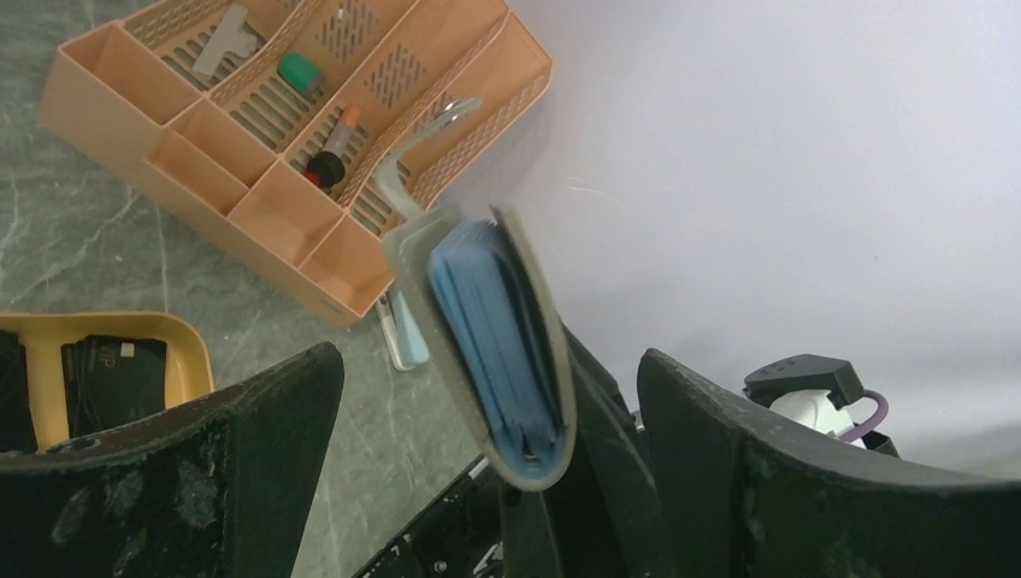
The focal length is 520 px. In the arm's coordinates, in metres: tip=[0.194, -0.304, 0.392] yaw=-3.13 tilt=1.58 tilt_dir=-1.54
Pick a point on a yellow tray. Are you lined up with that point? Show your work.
Yellow tray: pixel (43, 331)
Where the gripper would land if it went straight down: (82, 564)
Error right in the image ≈ -0.095 m
Error up in the image ≈ 0.132 m
Image right, in the arm's axes = (cos(yaw), sin(yaw)) = (cos(-3.13), sin(-3.13)) = (-1.000, -0.012)
Image up, in the arm's axes = (-sin(yaw), cos(yaw)) = (0.012, -1.000)
Move = error right × image right + error up × image up = -0.095 × (-1.000, -0.012) + 0.132 × (0.012, -1.000) = (0.097, -0.131) m
Target = tip + move = (0.194, -0.304) + (0.097, -0.131) = (0.291, -0.435) m
Distance to move = √(0.097² + (-0.131)²) = 0.163 m
Lined up (within 0.02 m)? 0.163 ≥ 0.02, so no
